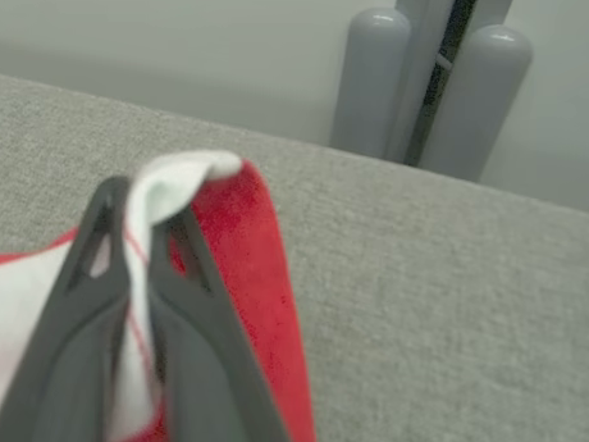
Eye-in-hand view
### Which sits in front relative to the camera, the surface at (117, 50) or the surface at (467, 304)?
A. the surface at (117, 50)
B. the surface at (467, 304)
B. the surface at (467, 304)

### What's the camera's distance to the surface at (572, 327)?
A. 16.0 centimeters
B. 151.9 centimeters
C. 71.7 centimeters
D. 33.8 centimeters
A. 16.0 centimeters

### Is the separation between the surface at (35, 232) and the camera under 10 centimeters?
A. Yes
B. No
B. No

